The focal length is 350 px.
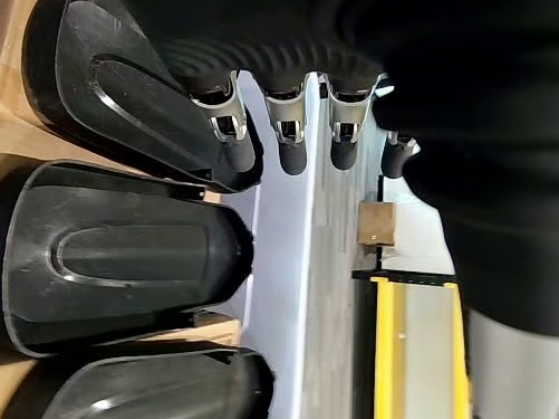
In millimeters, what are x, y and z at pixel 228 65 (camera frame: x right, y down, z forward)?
(-12, -35, 91)

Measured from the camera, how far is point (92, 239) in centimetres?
33.5

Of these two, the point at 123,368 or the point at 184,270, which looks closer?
the point at 123,368

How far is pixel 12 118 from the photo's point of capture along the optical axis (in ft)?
0.94

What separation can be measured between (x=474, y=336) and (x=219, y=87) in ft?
0.33

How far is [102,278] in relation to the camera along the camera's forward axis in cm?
34.1

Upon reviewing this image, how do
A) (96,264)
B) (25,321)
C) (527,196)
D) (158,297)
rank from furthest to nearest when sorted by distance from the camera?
(158,297), (96,264), (25,321), (527,196)

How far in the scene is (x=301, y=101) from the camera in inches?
5.87

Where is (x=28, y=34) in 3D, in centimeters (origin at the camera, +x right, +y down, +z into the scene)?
(-18.9, -13.2, 29.4)

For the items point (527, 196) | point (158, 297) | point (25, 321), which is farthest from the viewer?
point (158, 297)

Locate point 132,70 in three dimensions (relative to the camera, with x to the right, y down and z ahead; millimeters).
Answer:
(-136, -128, 352)

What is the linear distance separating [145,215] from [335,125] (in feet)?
0.94

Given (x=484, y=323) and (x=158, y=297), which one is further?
(x=158, y=297)

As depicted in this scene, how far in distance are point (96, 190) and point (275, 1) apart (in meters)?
0.32

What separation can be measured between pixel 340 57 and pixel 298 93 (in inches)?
2.52

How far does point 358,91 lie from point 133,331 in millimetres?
342

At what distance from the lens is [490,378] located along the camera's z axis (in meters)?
0.06

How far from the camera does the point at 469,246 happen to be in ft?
0.18

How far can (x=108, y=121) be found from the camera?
33.1cm

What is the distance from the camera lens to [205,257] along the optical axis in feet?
1.52

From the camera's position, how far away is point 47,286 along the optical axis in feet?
0.97

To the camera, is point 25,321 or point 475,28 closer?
point 475,28
